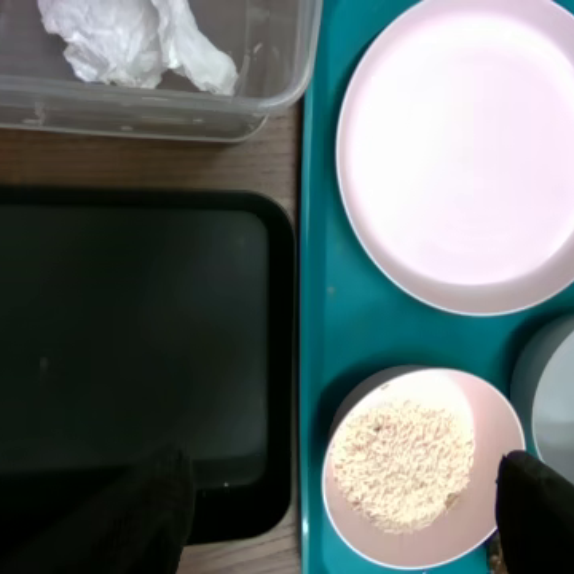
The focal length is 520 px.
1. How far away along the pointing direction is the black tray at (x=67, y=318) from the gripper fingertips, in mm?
approx. 174 mm
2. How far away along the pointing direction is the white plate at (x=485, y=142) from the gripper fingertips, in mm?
approx. 252 mm
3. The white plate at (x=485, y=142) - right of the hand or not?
yes
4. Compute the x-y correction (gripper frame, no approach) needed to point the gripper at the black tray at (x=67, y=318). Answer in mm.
left by 152 mm, then down by 66 mm
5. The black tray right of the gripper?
no
